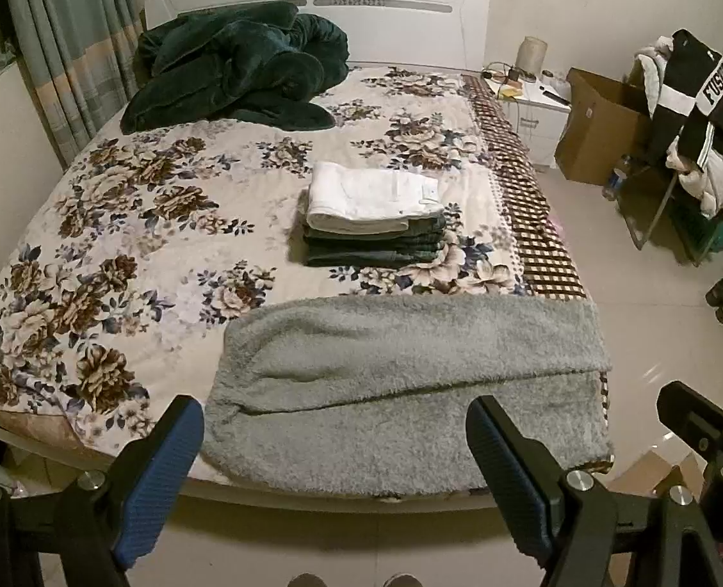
Q1. What's the camera's distance to the spot at (189, 66)?
A) 0.28 meters B) 0.47 meters C) 1.30 meters D) 0.78 meters
A1. C

Q2. What's the distance from my viewpoint to the spot at (185, 153)?
A) 0.36 meters B) 1.21 meters C) 0.81 meters D) 0.54 meters
A2. B

Q3. What is the distance between the camera and the spot at (363, 68)?
A) 1.73 meters B) 3.70 meters C) 0.81 meters
A3. A

